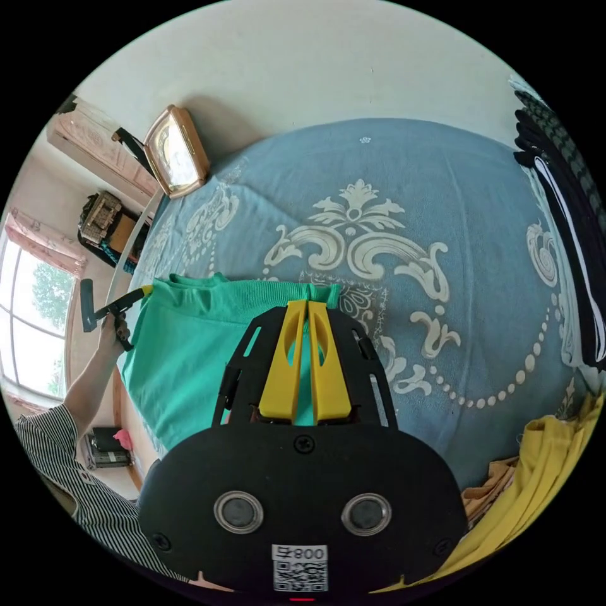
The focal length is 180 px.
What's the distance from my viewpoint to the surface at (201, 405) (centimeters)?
around 23.1 cm
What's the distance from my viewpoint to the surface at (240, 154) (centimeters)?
around 45.2 cm
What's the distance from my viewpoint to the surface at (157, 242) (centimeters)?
around 57.6 cm
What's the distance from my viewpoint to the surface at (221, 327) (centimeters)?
around 25.6 cm
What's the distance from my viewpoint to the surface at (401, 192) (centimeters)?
around 20.2 cm
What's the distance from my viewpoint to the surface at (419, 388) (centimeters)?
around 14.8 cm
